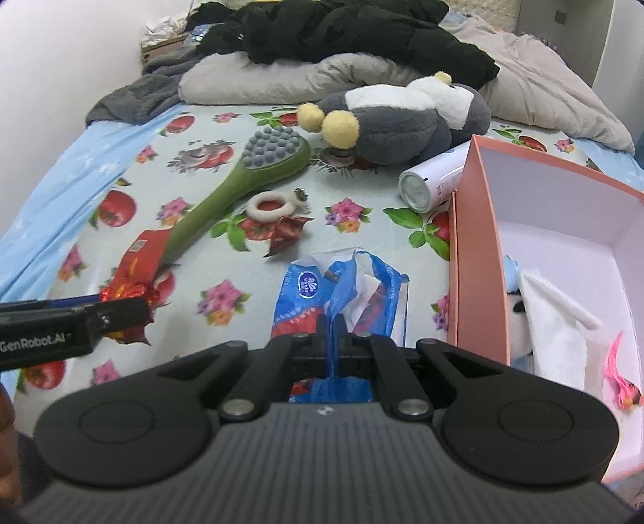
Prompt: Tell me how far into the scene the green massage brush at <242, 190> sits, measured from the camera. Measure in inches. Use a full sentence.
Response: In camera coordinates, the green massage brush at <242, 190> has a depth of 15.5 in.

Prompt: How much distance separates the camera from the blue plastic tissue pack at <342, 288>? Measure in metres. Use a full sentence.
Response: The blue plastic tissue pack at <342, 288> has a depth from the camera of 0.164 m.

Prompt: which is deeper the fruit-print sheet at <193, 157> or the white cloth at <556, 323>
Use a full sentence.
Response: Of the fruit-print sheet at <193, 157> and the white cloth at <556, 323>, the more remote from the camera is the fruit-print sheet.

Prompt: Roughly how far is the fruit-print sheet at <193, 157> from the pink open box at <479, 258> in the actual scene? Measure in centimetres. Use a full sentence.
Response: A straight line from the fruit-print sheet at <193, 157> to the pink open box at <479, 258> would be 47.1 cm long.

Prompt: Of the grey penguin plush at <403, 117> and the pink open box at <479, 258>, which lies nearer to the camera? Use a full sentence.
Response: When the grey penguin plush at <403, 117> and the pink open box at <479, 258> are compared by distance to the camera, the closer is the pink open box.

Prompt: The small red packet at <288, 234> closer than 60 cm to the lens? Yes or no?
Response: yes

